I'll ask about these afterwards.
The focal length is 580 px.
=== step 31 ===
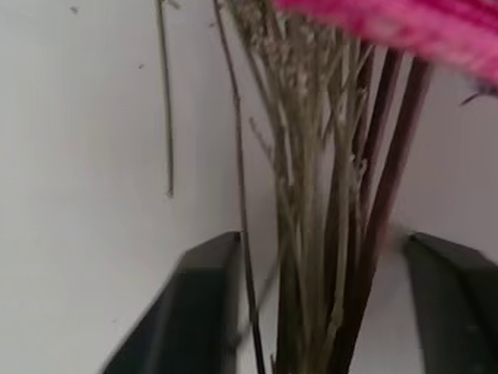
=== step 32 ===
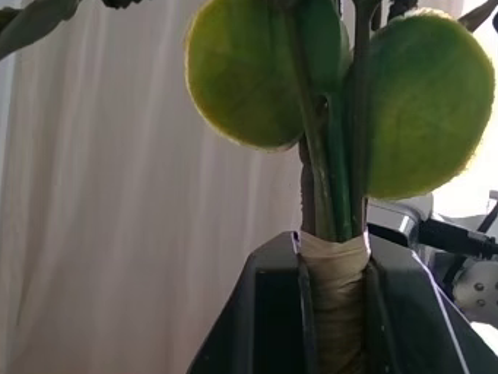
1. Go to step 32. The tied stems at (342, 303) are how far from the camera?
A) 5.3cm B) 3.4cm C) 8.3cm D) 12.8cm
C) 8.3cm
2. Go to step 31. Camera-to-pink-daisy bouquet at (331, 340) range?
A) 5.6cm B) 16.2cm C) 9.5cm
C) 9.5cm
